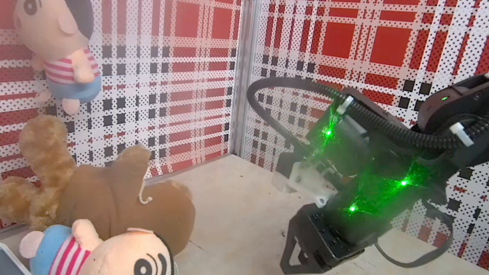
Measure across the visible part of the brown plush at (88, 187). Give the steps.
Real span ≈ 24.5 cm
Edge pixels: (32, 169), (193, 223)
Span in pixels = √((193 - 32)² + (223 - 169)²) = 170 px
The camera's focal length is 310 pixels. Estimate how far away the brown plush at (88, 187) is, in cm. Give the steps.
Depth = focal length · real span / span in pixels = 310 · 24.5 / 170 = 44.7 cm
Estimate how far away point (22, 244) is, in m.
0.373
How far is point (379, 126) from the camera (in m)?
0.294
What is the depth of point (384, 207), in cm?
30.9
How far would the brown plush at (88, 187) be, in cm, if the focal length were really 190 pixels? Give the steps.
Depth = focal length · real span / span in pixels = 190 · 24.5 / 170 = 27.4 cm
